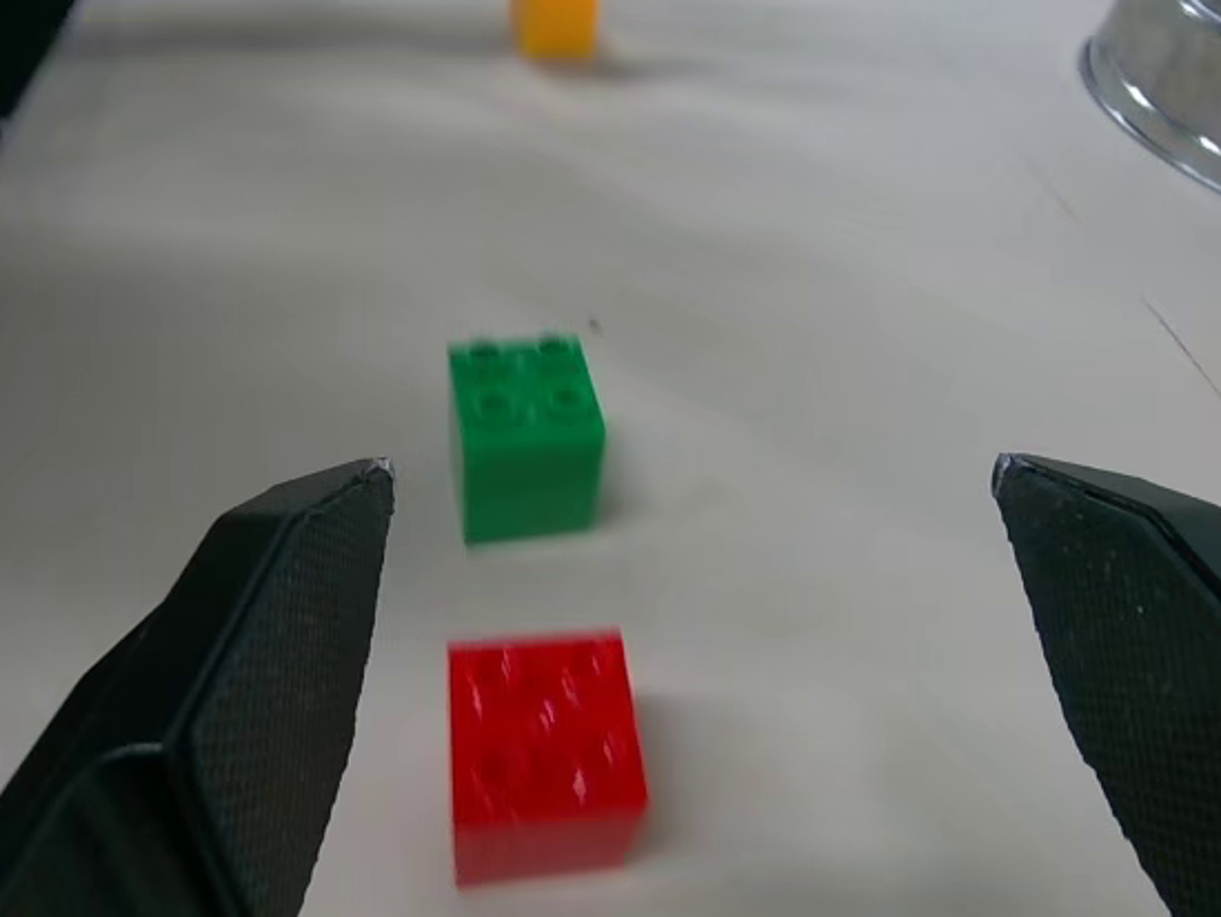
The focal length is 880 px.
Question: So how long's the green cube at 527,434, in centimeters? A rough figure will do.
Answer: 5 cm.

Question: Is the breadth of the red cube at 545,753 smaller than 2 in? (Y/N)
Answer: Y.

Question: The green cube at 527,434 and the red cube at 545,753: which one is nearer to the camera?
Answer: The red cube.

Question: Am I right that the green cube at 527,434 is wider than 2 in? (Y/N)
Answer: N.

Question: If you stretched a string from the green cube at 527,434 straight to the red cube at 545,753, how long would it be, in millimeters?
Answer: 68 mm.

